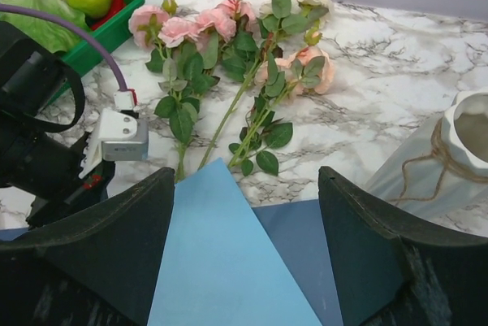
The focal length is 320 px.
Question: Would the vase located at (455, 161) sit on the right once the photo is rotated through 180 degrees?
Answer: No.

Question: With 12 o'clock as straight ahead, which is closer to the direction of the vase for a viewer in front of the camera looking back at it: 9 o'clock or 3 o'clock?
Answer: 9 o'clock.

